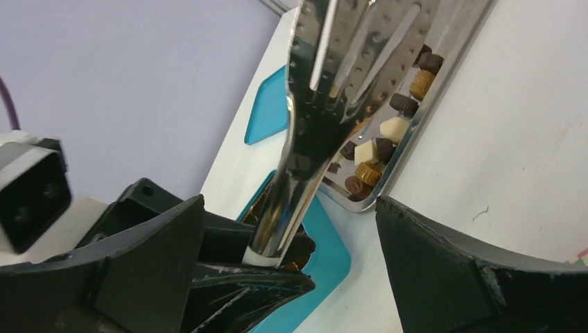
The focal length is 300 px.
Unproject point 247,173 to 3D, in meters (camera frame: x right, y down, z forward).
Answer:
(-0.101, 0.014, 0.669)

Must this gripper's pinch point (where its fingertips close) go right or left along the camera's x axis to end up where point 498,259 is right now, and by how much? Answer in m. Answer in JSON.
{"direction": "right", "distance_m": 0.051}

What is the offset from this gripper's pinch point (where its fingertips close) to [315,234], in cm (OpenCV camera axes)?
(2.7, 5.9, 19.2)

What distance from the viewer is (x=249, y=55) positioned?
908 mm

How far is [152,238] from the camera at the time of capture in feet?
0.30

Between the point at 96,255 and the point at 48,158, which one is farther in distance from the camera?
the point at 48,158

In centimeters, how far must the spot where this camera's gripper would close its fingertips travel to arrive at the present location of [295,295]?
6.1

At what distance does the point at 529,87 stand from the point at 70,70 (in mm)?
880

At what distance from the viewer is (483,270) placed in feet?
0.21

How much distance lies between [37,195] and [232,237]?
104mm

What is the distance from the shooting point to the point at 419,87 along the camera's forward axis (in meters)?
0.35

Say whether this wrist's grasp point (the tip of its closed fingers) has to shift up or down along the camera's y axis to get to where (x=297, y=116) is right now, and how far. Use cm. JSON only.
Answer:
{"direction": "up", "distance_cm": 3.7}

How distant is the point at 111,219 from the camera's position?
0.18 m

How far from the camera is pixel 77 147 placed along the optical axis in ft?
2.45

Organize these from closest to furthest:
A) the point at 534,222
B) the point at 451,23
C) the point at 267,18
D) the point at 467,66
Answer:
the point at 534,222 < the point at 467,66 < the point at 451,23 < the point at 267,18

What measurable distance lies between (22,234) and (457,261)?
0.19 m

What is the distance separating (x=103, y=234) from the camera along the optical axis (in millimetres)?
168

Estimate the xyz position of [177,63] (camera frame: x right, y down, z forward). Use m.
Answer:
(-0.315, -0.286, 0.819)

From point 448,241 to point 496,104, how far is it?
25.9 centimetres

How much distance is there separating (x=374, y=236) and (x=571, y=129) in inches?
7.69

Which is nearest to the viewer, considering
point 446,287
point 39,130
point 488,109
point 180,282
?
point 446,287

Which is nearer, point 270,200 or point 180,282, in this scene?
point 180,282

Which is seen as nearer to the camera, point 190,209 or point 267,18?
point 190,209

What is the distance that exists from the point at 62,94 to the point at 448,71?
0.82 metres

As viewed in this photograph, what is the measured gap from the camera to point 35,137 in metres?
0.16

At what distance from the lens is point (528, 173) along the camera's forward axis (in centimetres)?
24.0

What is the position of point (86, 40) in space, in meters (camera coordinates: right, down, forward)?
(-0.495, -0.305, 0.713)
